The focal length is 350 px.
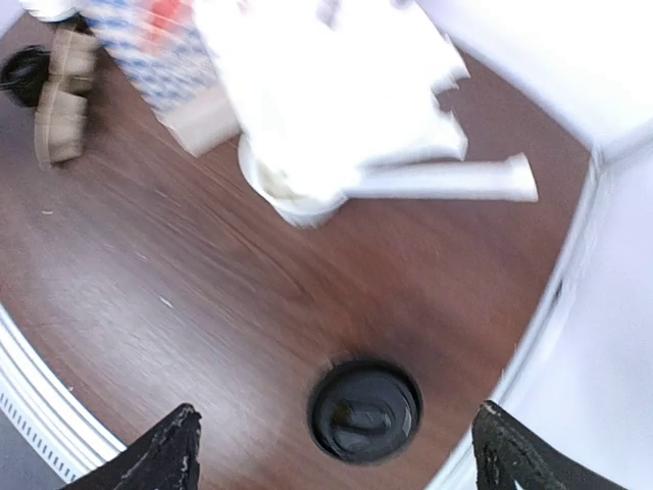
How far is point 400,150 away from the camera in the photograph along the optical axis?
194 mm

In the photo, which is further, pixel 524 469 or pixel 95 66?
pixel 95 66

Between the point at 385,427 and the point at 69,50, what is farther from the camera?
the point at 69,50

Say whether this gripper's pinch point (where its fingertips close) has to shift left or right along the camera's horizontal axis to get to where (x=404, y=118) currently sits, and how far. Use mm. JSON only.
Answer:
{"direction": "right", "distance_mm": 37}

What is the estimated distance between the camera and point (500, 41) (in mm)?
418

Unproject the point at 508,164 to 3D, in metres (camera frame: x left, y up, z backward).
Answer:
(-0.234, 0.103, -0.410)

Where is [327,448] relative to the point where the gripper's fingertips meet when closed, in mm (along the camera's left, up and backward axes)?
(5, -100, -136)

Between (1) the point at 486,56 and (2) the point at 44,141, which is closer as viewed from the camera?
(2) the point at 44,141

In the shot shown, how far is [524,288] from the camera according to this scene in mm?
380

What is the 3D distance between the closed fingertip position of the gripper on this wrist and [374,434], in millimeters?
162

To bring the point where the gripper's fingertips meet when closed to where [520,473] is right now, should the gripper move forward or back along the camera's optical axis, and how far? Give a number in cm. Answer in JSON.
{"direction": "back", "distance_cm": 3.0}

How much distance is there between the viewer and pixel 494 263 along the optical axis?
383 millimetres

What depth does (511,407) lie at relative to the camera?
353 millimetres

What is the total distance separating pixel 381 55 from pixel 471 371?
340 millimetres

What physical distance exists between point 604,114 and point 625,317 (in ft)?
1.03

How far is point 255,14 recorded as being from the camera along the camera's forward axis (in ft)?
0.56

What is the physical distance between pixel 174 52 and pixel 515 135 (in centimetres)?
42.7

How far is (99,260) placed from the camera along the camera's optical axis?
35.1 cm

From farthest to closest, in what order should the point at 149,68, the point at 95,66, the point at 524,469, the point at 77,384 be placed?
1. the point at 95,66
2. the point at 77,384
3. the point at 149,68
4. the point at 524,469

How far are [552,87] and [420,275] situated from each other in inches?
14.50

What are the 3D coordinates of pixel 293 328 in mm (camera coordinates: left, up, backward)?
(40, -89, -355)

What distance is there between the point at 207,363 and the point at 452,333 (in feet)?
0.89

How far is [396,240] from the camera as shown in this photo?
37.9 centimetres

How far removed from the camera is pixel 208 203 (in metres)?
0.37

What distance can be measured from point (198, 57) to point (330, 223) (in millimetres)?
217

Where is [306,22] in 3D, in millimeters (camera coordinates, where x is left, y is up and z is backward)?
(15, 130, -176)

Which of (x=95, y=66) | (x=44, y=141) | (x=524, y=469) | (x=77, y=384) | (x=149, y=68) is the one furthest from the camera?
(x=95, y=66)
